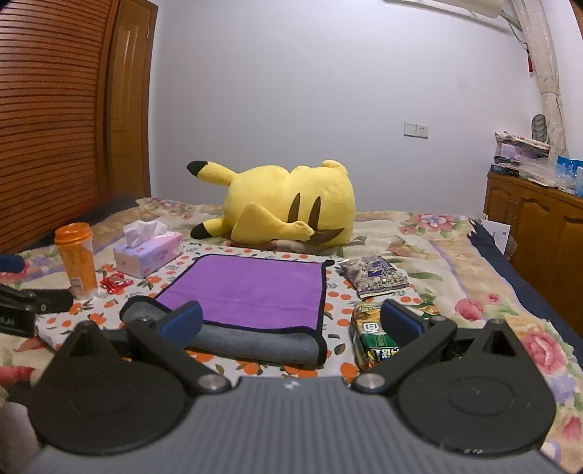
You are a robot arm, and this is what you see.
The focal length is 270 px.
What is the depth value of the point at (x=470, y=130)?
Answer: About 1.443 m.
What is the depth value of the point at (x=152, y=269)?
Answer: About 0.530 m.
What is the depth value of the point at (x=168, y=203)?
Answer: About 1.087 m.
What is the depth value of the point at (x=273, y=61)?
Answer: About 1.544 m.
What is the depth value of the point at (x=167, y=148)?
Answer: About 1.874 m.
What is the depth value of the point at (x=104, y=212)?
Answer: About 0.830 m.
